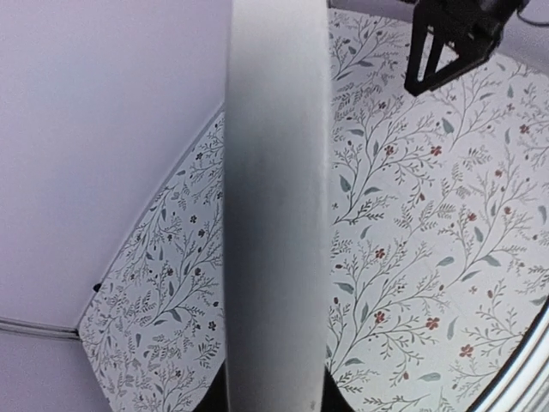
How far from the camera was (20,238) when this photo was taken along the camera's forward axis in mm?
465

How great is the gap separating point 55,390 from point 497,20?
98.0 cm

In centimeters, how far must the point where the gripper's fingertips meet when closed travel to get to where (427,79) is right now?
23.7

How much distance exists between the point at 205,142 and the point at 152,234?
9.33 inches

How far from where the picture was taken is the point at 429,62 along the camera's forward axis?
0.257 metres

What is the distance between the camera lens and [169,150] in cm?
63.4

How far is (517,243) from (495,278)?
0.059 m

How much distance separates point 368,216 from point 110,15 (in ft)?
1.821

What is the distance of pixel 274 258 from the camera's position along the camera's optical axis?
6.5 centimetres

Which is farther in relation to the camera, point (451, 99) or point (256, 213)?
point (451, 99)

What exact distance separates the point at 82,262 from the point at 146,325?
0.804 feet

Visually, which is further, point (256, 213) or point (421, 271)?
point (421, 271)

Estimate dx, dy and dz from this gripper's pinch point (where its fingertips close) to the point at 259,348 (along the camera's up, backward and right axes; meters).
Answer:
(0.016, 0.029, -0.003)

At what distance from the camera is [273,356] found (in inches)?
2.55

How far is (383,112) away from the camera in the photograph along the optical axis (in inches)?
18.01

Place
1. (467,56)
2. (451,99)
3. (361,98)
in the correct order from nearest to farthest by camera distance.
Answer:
1. (467,56)
2. (451,99)
3. (361,98)

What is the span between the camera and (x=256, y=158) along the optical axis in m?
0.065

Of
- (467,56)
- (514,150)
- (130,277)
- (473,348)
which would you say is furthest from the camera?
(130,277)

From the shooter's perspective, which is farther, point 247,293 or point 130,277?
point 130,277

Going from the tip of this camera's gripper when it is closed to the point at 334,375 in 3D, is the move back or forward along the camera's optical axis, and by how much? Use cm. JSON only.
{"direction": "back", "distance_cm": 2.4}

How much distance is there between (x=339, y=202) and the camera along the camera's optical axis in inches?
17.37

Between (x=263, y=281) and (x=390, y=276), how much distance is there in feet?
1.162

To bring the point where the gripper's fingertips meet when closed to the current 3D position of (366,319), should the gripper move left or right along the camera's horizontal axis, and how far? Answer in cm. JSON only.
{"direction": "right", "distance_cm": 12.9}

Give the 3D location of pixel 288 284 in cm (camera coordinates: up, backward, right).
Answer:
(-1.9, -6.4, 0.4)

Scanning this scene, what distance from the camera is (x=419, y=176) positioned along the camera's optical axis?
1.292 feet

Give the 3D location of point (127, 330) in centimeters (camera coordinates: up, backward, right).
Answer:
(-28.6, -55.6, -32.3)

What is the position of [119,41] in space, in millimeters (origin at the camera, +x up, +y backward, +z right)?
(294, -432, -280)
